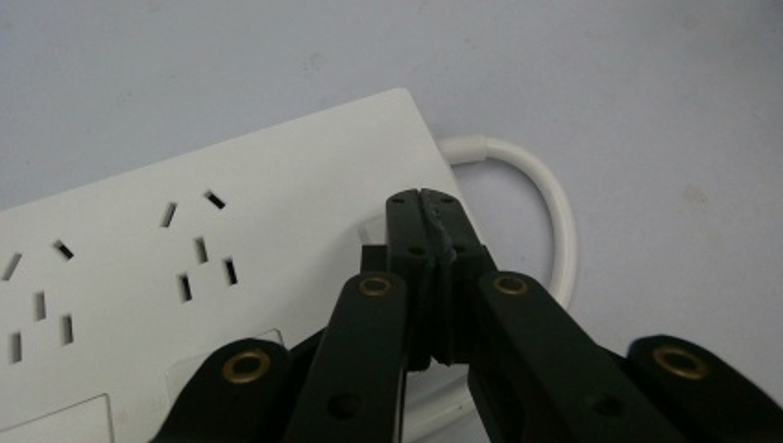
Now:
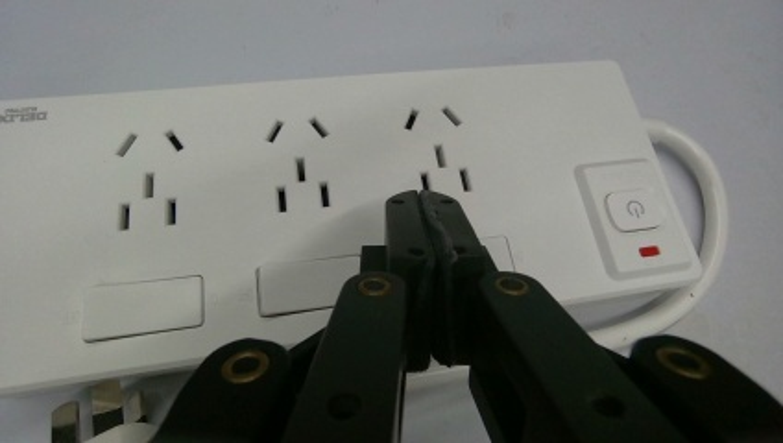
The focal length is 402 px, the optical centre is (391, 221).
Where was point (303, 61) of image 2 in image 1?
[98, 160]
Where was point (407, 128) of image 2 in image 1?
[170, 221]
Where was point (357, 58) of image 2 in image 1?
[155, 142]
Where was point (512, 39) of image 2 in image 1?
[322, 80]
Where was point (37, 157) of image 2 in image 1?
out of view
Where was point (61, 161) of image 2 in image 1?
out of view
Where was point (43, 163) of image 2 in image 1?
out of view
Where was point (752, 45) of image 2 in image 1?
[586, 24]
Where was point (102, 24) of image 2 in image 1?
out of view
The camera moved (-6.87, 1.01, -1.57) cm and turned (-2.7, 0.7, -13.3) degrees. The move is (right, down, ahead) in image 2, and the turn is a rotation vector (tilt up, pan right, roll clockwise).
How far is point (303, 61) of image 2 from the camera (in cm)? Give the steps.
Same point in image 1: (98, 160)
Lens distortion: small
Without the rotation = (98, 160) rotated by (2.7, -0.7, 13.3) degrees = (111, 72)
Shift in x = 111 - 303 = -192 px
Pixels from centre = 111 - 391 = -280 px
Depth = (focal length × move right - pixels from centre × move ahead) / shift = (402 × (-6.87) - (-280) × (-1.57)) / (-192) = (-2761.74 - 439.6) / (-192) = -3201.34 / (-192) = 16.7 cm
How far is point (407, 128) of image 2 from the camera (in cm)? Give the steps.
Same point in image 1: (170, 221)
Lens distortion: small
Without the rotation = (170, 221) rotated by (2.7, -0.7, 13.3) degrees = (171, 150)
Shift in x = 171 - 407 = -236 px
Pixels from centre = 171 - 391 = -220 px
Depth = (focal length × move right - pixels from centre × move ahead) / shift = (402 × (-6.87) - (-220) × (-1.57)) / (-236) = (-2761.74 - 345.4) / (-236) = -3107.14 / (-236) = 13.2 cm
